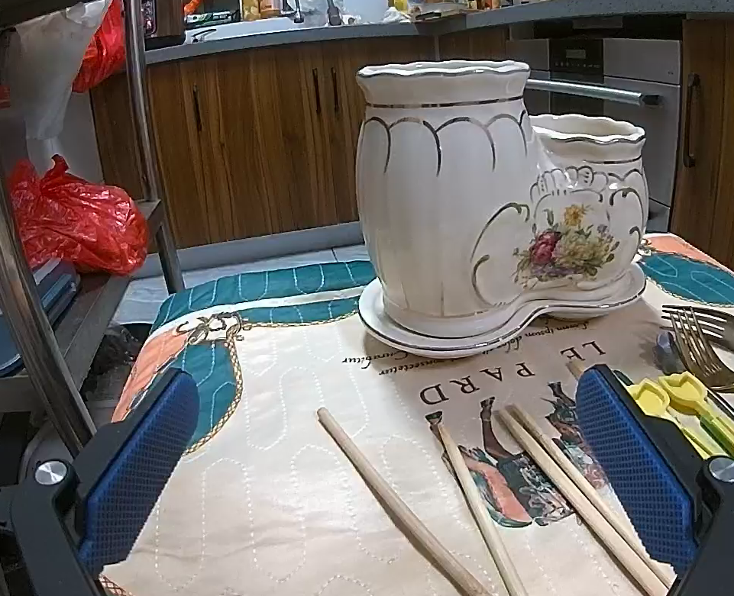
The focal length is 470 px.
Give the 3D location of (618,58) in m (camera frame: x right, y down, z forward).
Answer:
(0.462, -0.428, 0.689)

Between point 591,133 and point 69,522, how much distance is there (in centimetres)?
31.3

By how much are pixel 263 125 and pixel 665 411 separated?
4.917ft

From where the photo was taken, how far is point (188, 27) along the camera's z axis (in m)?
1.712

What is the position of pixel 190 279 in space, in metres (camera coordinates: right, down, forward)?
(-0.619, -0.054, 1.572)

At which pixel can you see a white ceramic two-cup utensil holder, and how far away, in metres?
(487,209), 0.198 metres

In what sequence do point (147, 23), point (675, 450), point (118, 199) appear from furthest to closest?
point (147, 23) > point (118, 199) > point (675, 450)

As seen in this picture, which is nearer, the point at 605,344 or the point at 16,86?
the point at 605,344

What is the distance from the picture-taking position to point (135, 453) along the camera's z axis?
0.268 ft

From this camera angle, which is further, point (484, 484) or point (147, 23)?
point (147, 23)

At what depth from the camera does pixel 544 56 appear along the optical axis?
0.914 meters

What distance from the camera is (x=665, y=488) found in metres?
0.067

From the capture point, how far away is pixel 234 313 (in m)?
0.296

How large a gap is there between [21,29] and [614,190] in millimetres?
979

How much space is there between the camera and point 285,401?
233 mm

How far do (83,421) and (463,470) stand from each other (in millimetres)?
350

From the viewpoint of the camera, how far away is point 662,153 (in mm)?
659

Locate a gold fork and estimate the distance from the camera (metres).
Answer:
(717,377), 0.204 metres

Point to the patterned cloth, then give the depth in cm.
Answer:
[312,507], 17.3 cm

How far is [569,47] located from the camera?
2.672ft
